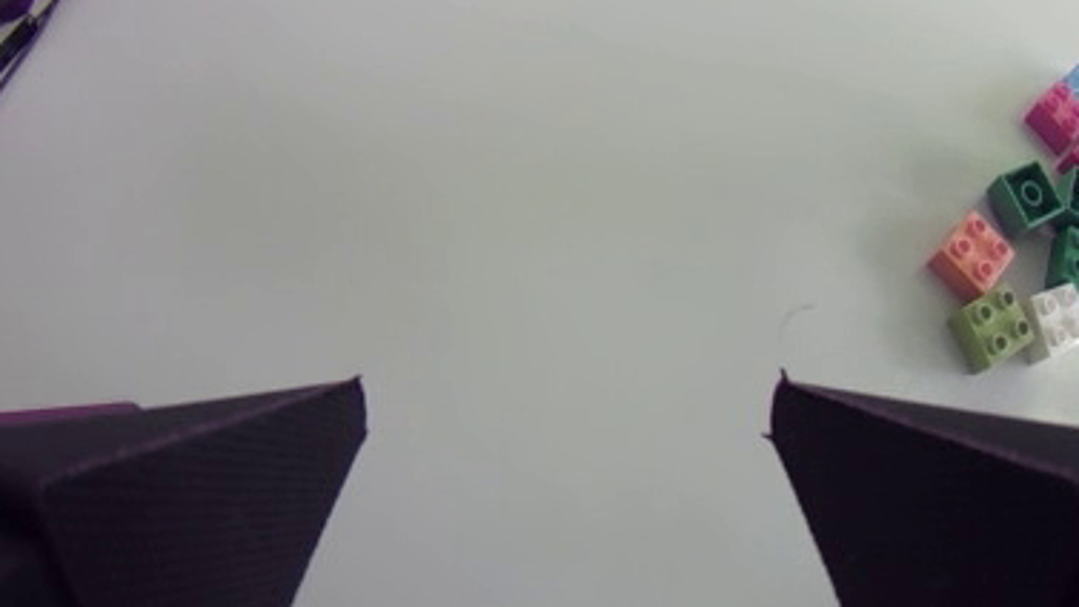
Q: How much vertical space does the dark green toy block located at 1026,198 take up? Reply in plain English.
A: As it sits, the dark green toy block located at 1026,198 is 2.2 cm tall.
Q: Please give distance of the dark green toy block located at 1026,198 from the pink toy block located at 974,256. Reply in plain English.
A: The distance separating the dark green toy block located at 1026,198 and the pink toy block located at 974,256 is roughly 4.9 cm.
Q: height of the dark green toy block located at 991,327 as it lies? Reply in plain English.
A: The dark green toy block located at 991,327 stands 2.1 cm high.
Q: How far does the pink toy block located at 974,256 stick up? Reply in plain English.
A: The pink toy block located at 974,256 rises 2.2 cm from the table.
